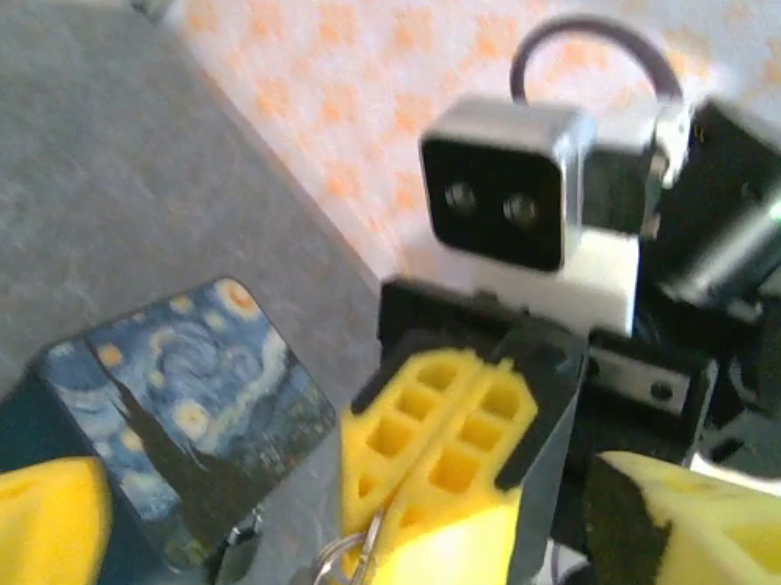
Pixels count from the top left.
fingertips to the blue starry tin at (179, 406), forward component along the gripper's pointing direction only?
=> 19.5 centimeters forward.
For alignment with the blue starry tin at (179, 406), is a rightward move of the end effector required? (yes/no)
=> No.
